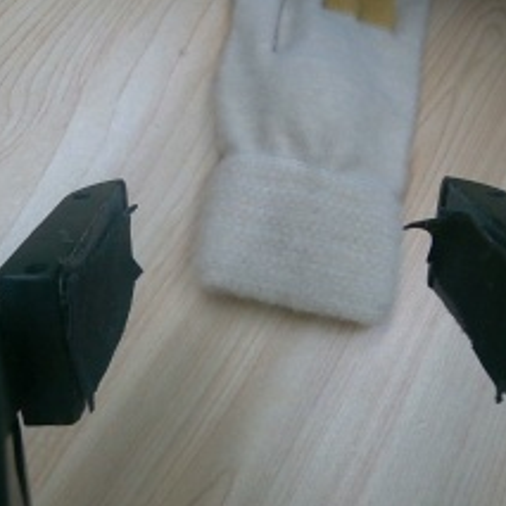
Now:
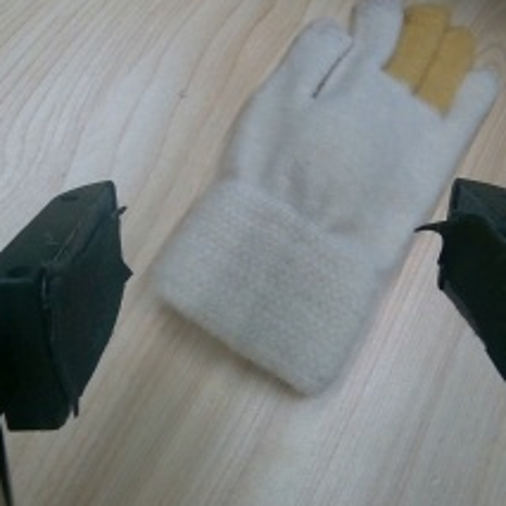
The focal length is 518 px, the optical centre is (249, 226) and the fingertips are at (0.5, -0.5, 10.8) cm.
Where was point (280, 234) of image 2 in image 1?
[298, 189]
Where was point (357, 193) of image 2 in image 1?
[351, 127]
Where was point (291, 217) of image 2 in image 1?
[301, 170]
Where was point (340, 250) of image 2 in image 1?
[356, 185]
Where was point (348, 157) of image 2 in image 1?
[331, 97]
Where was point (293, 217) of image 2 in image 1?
[303, 169]
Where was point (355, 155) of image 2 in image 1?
[337, 92]
